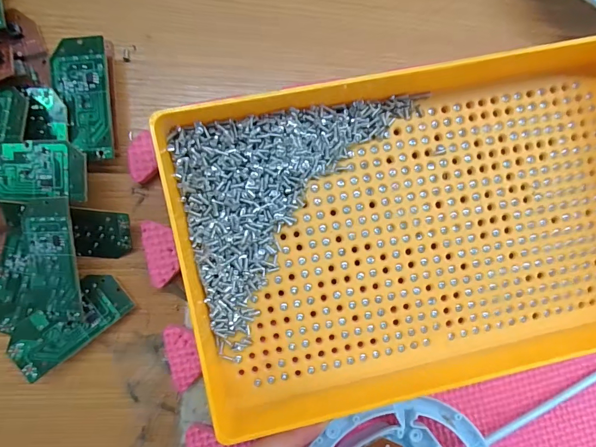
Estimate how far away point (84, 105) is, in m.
0.183
